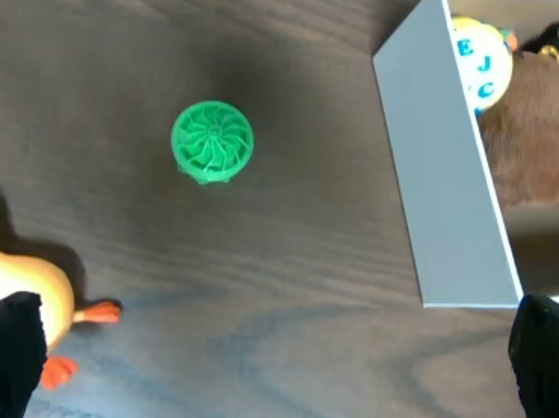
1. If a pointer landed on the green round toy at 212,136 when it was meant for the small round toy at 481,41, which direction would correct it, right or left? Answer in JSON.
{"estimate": "right"}
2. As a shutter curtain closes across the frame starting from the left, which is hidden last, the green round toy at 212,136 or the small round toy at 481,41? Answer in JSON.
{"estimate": "the small round toy"}
